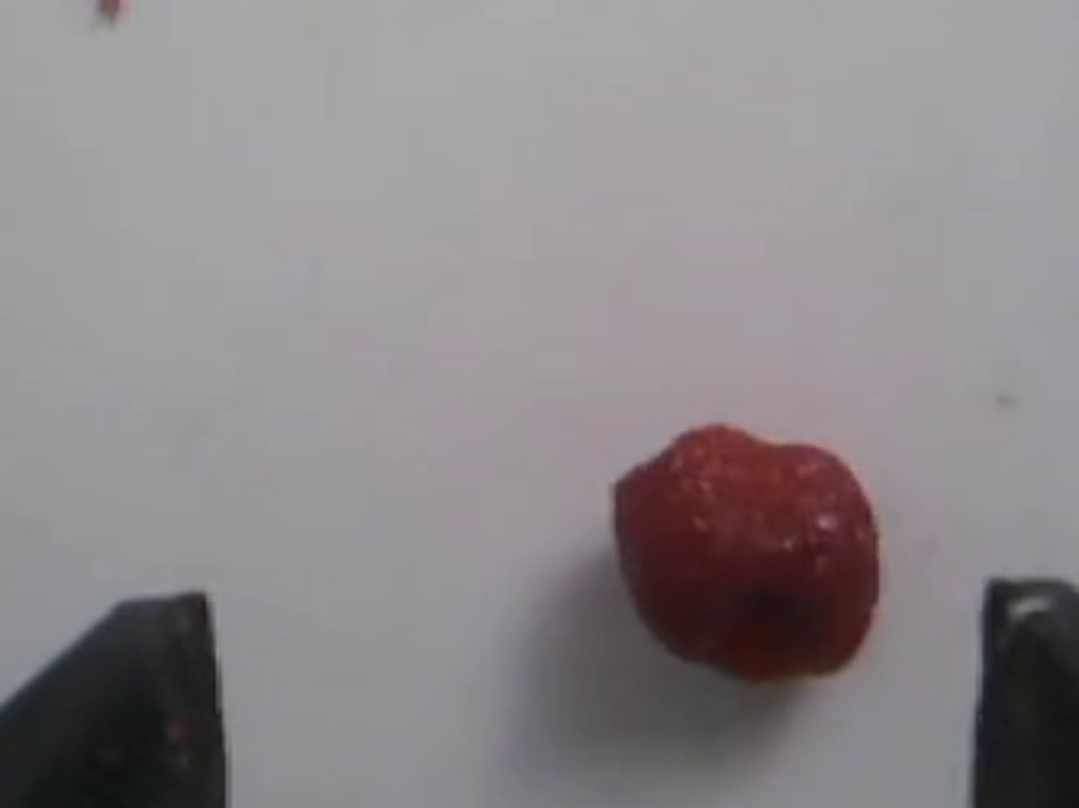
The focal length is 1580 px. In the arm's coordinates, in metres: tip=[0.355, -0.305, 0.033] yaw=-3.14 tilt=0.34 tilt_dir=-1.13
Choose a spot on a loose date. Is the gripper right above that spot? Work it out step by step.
Loose date: pixel (748, 552)
Where the gripper would land: (638, 609)
Gap right in the image ≈ 0.010 m
Gap up in the image ≈ 0.006 m
Image right, in the arm's axes = (cos(yaw), sin(yaw)) = (cos(-3.14), sin(-3.14)) = (-1.000, -0.002)
Image up, in the arm's axes = (-sin(yaw), cos(yaw)) = (0.002, -1.000)
Move = gap right × image right + gap up × image up = 0.010 × (-1.000, -0.002) + 0.006 × (0.002, -1.000) = (-0.010, -0.006) m
Target = tip + move = (0.355, -0.305) + (-0.010, -0.006) = (0.345, -0.311) m
Length of the move = √((-0.010)² + (-0.006)²) = 0.012 m
Lined up (within 0.02 m)? 0.012 < 0.02, so yes
